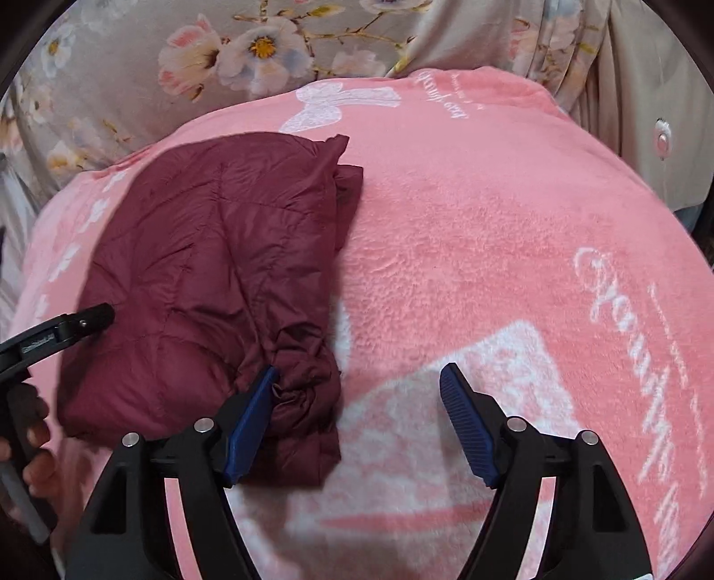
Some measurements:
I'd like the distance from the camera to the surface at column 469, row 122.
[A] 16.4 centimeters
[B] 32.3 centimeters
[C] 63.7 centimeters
[B]
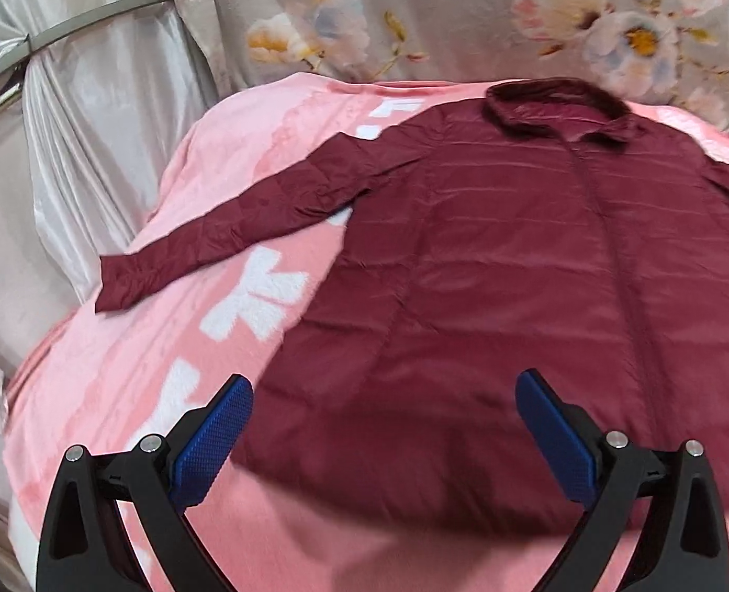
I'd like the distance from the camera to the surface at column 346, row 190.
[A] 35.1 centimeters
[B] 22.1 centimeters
[A]
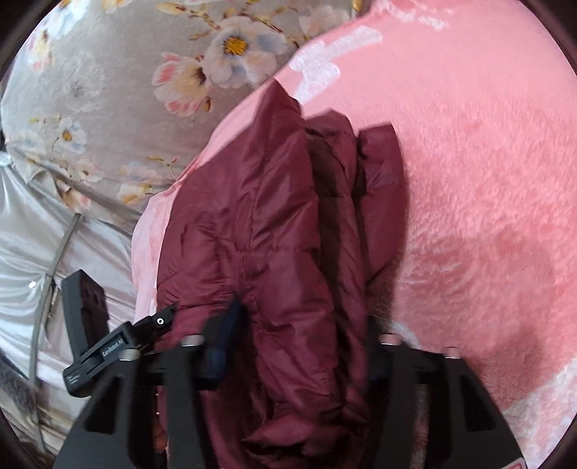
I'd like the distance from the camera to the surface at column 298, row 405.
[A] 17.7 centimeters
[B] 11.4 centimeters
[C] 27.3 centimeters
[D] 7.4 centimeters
[D]
